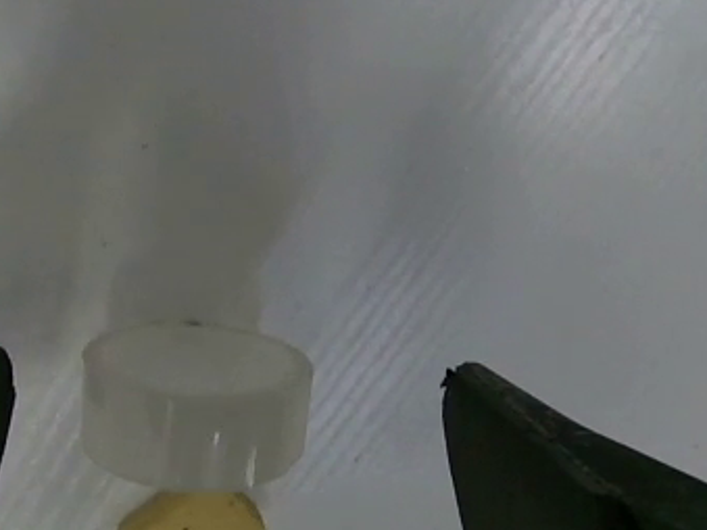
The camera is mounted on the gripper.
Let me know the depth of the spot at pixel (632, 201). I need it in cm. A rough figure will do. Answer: 23 centimeters.
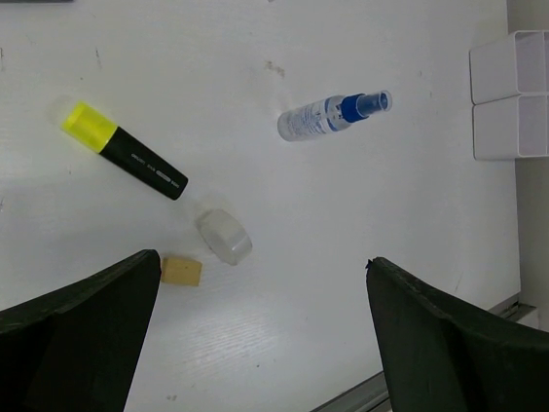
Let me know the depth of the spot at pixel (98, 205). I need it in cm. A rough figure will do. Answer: 31 centimeters.
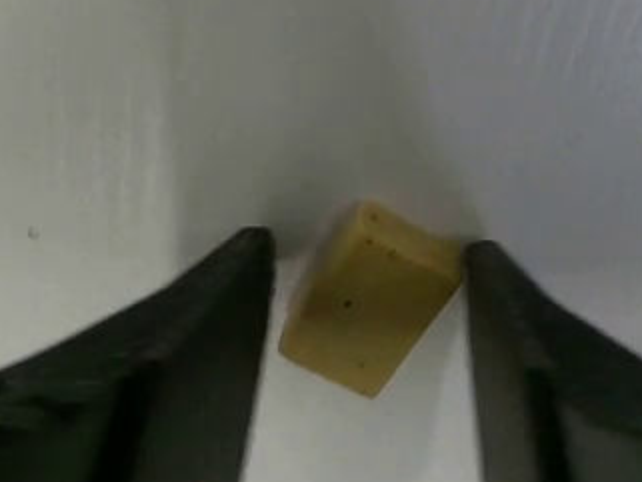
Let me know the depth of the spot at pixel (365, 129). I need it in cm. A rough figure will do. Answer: 14 centimeters.
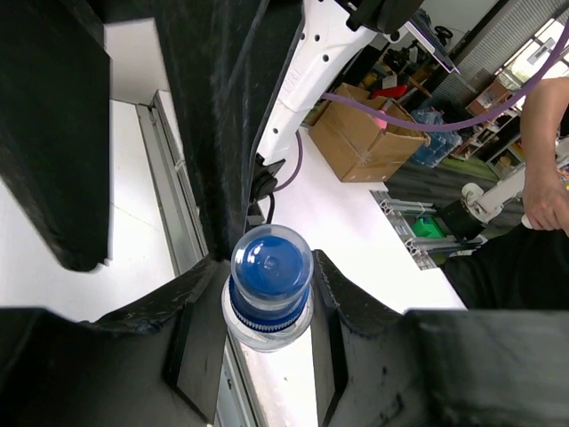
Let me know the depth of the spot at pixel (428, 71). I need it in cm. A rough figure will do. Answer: 394 centimeters.
